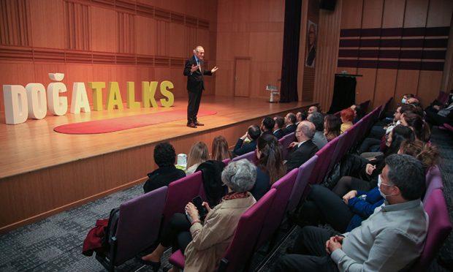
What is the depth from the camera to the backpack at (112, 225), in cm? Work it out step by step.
Opposite edges: (116, 207), (106, 248)
Real size parallel to the image plane ≈ 28.4 cm
Size in pixels = √((116 - 106)² + (248 - 207)²) = 42 px
Focal length ≈ 320 px
Distance = focal length · real size / size in pixels = 320 · 28.4 / 42 = 216.4 cm
